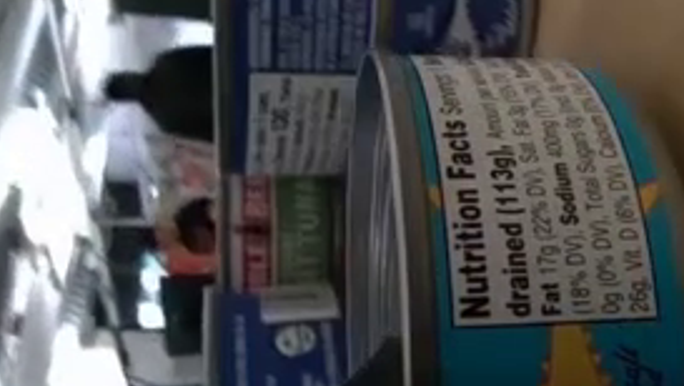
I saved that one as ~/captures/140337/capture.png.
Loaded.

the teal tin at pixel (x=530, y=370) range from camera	8.2 centimeters.
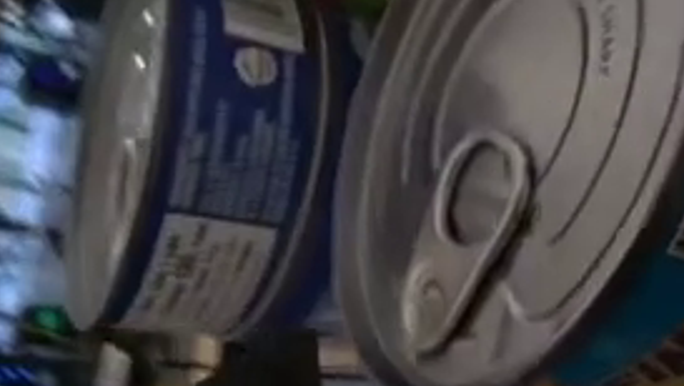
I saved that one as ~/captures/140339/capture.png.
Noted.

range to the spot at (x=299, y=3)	17.1 centimeters.
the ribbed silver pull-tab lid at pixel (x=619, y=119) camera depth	8.4 centimeters.
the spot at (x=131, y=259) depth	15.6 centimeters.
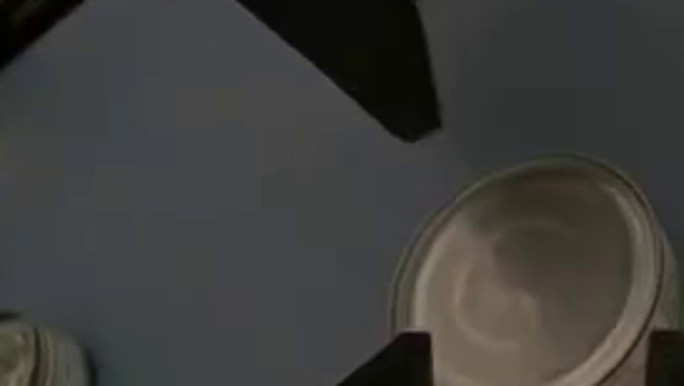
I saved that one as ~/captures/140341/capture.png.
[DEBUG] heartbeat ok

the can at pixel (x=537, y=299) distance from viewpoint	22.6 centimeters.
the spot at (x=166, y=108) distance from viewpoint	46.7 centimeters.
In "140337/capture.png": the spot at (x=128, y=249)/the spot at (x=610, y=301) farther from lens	The spot at (x=128, y=249).
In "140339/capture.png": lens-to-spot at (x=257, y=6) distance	16.4 centimeters.
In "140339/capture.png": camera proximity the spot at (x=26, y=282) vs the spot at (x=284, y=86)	The spot at (x=284, y=86).
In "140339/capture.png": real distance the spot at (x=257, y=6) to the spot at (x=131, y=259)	5.4 centimeters.
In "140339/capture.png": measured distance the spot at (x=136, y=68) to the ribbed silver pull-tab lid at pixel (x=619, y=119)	10.8 centimeters.
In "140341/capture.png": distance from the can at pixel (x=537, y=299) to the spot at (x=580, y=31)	13.3 centimeters.
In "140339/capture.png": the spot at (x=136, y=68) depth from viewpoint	16.6 centimeters.
